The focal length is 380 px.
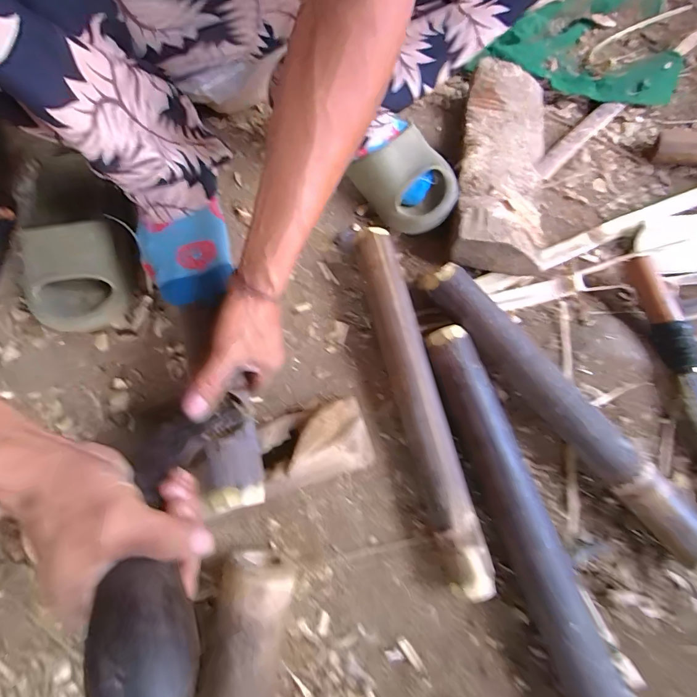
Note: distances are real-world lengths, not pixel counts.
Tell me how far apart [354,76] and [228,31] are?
172 millimetres

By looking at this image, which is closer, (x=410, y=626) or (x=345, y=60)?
(x=345, y=60)

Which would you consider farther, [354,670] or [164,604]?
[354,670]

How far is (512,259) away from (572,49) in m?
0.445

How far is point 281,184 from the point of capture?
286 millimetres

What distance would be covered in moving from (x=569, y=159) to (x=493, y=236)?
232 mm

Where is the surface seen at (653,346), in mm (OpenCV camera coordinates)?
(347, -2, 438)

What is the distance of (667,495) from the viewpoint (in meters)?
0.373

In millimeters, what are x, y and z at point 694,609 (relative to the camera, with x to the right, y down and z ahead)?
(338, 255, 376)

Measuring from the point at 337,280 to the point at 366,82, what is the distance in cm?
24.1

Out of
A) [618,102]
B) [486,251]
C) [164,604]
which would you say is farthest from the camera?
[618,102]

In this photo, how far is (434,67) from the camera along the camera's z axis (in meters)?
0.385

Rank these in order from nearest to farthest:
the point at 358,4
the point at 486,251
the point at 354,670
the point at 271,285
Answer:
1. the point at 358,4
2. the point at 271,285
3. the point at 354,670
4. the point at 486,251

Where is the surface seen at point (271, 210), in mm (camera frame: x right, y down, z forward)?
(-59, -106, 294)

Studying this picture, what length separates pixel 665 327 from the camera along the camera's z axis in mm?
427

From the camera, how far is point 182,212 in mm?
367

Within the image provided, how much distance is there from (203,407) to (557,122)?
611 mm

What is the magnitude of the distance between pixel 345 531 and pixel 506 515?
0.515 feet

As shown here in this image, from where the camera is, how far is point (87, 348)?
44.0 cm

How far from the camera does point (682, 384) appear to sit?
43.2 cm

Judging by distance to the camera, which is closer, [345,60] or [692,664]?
[345,60]

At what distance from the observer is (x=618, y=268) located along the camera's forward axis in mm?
479

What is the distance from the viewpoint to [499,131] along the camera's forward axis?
491 mm
